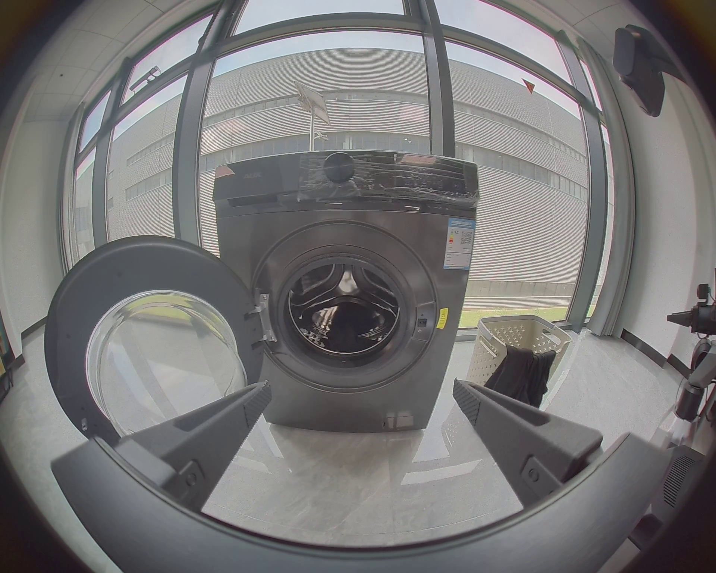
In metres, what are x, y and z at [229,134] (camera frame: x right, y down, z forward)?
(-0.768, -0.907, 0.836)

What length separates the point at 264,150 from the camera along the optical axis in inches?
34.65

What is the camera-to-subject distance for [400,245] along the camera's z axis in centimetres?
39.1

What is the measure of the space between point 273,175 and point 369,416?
0.71 meters

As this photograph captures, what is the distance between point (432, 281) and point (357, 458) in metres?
0.60

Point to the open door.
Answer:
[150, 337]

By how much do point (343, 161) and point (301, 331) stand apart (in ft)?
1.47

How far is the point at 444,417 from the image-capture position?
63.7 cm

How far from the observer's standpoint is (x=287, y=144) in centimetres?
87.4

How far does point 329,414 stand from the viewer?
1.806 ft

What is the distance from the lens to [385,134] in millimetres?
847

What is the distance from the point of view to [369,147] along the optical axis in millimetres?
873

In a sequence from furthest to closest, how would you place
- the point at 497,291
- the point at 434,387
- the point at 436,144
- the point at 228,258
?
the point at 497,291, the point at 436,144, the point at 434,387, the point at 228,258

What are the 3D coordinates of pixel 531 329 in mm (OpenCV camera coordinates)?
(818, 202, 710)

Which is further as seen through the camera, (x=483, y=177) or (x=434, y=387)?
(x=483, y=177)

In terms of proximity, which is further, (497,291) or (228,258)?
(497,291)

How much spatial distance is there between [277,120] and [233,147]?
12.15 inches

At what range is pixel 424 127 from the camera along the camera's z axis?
2.710 feet
